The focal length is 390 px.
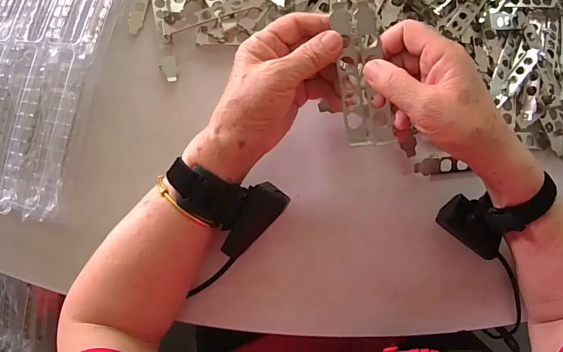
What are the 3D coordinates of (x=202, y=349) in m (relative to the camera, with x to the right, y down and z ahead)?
(-0.106, 0.247, 0.506)

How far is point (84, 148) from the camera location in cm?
38.1

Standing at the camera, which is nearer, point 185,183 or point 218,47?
point 185,183

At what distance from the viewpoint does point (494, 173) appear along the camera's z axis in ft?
0.89

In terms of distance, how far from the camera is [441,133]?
0.874ft

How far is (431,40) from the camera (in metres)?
0.27

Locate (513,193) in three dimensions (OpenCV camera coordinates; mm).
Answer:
(181, 21, 272)

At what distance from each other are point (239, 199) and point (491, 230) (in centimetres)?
22.9

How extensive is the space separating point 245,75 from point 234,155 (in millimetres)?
64

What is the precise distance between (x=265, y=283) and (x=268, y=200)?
0.09m

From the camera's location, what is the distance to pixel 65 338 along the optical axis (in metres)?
0.29

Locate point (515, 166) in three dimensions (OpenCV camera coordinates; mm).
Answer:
(177, -1, 261)

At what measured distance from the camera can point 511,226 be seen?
28.6 cm

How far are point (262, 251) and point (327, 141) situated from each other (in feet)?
0.41

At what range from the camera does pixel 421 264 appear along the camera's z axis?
1.210ft

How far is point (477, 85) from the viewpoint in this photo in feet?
0.85

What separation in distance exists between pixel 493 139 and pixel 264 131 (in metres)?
0.18

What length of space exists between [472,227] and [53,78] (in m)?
0.44

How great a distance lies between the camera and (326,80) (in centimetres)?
34.2
